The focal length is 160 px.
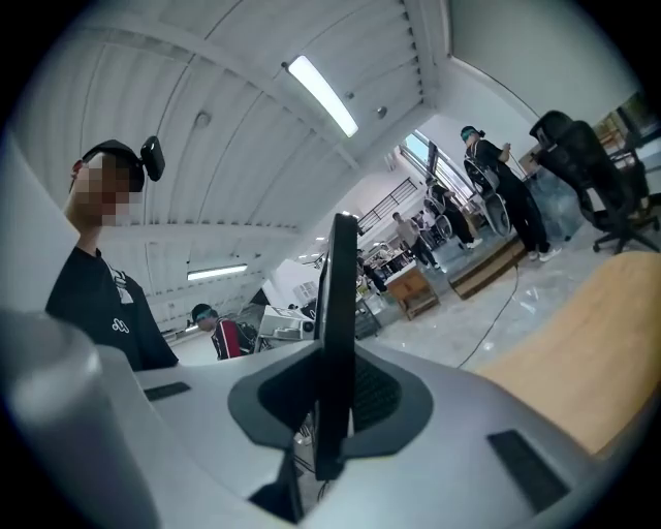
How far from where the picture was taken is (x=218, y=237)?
199.6 centimetres

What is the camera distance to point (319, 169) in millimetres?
2320

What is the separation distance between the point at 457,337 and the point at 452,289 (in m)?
1.24

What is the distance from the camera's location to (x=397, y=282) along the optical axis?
2352 millimetres

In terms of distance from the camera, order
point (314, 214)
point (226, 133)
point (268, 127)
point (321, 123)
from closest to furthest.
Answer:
point (226, 133)
point (268, 127)
point (321, 123)
point (314, 214)

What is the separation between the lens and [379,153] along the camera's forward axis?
2.40 meters

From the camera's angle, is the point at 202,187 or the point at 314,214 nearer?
the point at 202,187

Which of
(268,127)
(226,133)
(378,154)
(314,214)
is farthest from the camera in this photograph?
(314,214)

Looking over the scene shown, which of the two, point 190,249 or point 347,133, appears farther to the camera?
point 190,249

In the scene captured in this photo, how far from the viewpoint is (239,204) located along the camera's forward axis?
6.348 ft

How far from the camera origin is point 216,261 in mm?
2586

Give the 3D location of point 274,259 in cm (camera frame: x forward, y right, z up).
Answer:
(383.4, -152.1, 10.1)

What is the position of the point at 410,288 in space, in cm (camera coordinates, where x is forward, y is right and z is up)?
(229.0, 121.0, -39.4)

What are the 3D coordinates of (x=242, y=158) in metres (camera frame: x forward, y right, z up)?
(1.425, -1.042, 1.200)

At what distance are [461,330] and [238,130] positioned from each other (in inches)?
119.86

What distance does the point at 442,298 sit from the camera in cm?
222.8

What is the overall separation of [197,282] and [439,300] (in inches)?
180.63

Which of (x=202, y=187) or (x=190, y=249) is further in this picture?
(x=190, y=249)

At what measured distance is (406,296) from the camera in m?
2.33

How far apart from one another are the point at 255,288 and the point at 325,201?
10.107ft

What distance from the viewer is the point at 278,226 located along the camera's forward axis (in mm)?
2988

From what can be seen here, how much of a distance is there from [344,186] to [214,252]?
8.839 ft

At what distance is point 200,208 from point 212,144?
841mm
